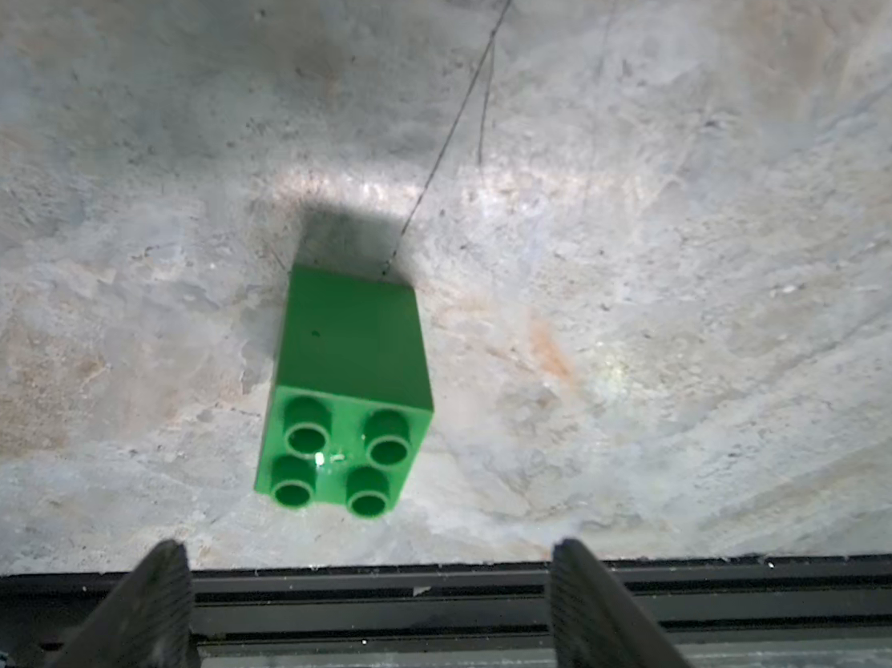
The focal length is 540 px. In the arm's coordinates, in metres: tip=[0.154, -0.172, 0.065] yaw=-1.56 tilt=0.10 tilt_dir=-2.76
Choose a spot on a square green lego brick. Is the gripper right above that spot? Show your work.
Square green lego brick: pixel (348, 416)
Going straight down, the gripper lands at: (365, 462)
Error right in the image ≈ -0.004 m
Error up in the image ≈ 0.010 m
Image right, in the arm's axes = (cos(yaw), sin(yaw)) = (cos(-1.56), sin(-1.56)) = (0.011, -1.000)
Image up, in the arm's axes = (-sin(yaw), cos(yaw)) = (1.000, 0.011)
Move = error right × image right + error up × image up = -0.004 × (0.011, -1.000) + 0.010 × (1.000, 0.011) = (0.010, 0.004) m
Goal = tip + move = (0.154, -0.172) + (0.010, 0.004) = (0.164, -0.168) m
Distance to move = √(0.010² + 0.004²) = 0.011 m
Lined up (within 0.02 m)? 0.011 < 0.02, so yes
